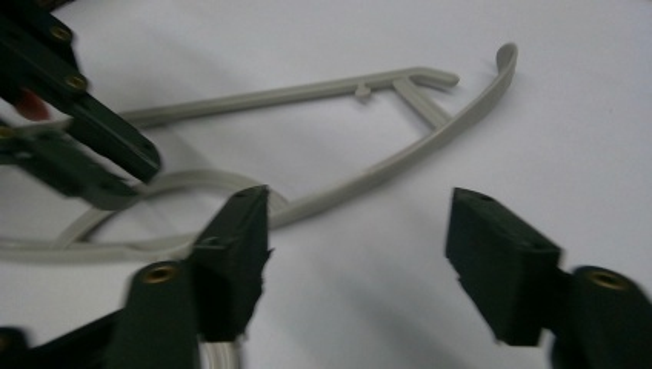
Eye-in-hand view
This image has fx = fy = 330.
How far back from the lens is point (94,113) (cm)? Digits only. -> 13.9
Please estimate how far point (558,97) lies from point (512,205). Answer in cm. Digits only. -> 9.1
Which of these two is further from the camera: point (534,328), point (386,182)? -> point (386,182)
